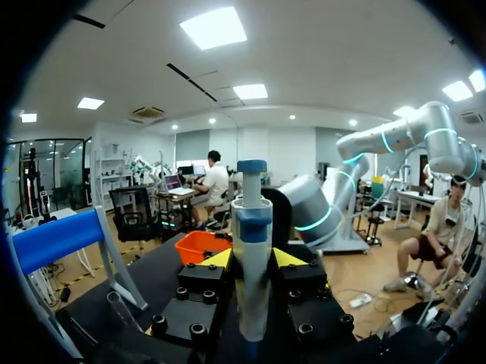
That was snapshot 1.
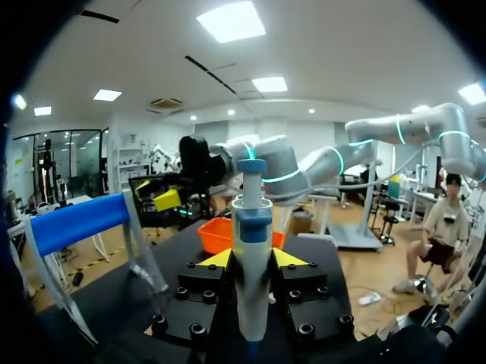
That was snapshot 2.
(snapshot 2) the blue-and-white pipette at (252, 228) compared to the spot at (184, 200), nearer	the blue-and-white pipette at (252, 228)
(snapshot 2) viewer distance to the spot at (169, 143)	17 feet
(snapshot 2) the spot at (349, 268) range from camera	5 feet
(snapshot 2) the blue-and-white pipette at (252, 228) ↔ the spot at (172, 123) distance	21 feet
